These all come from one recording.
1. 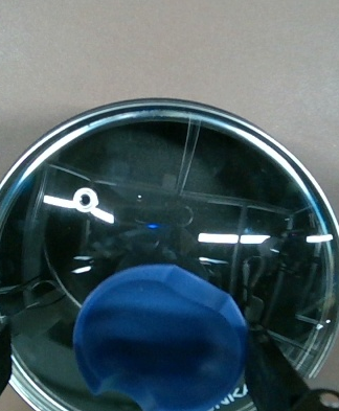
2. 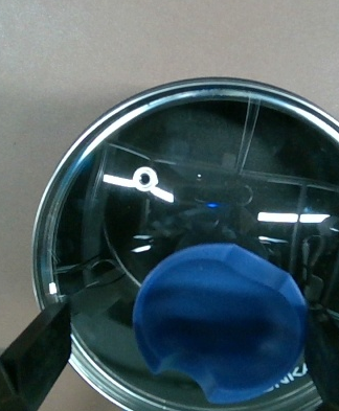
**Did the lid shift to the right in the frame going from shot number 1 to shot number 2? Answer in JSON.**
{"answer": "yes"}

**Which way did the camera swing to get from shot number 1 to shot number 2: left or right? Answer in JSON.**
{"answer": "left"}

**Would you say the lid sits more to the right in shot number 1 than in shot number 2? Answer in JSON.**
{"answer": "no"}

